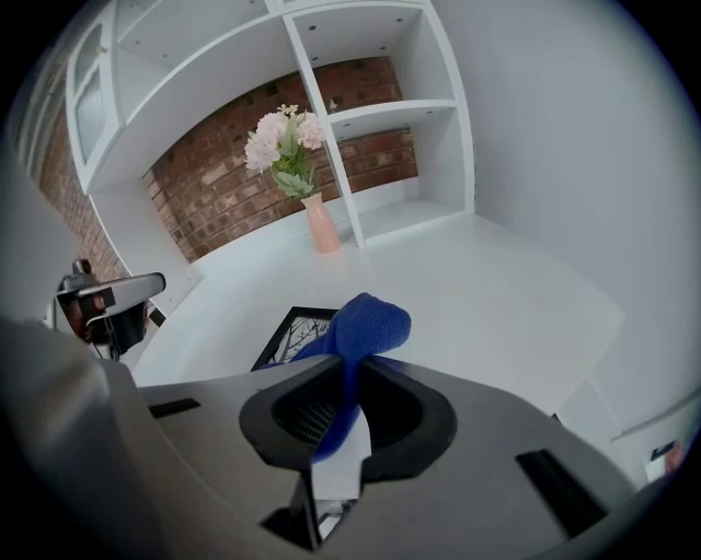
the blue cloth at (367,325) observed depth (metres): 0.113
the spot at (461,376) depth estimate (metres): 0.122
depth of the spot at (491,347) (metres): 0.131
range the blue cloth at (367,325) to the spot at (448,159) (metres): 0.423
distant one of the spot at (448,159), the spot at (447,308): spot at (448,159)
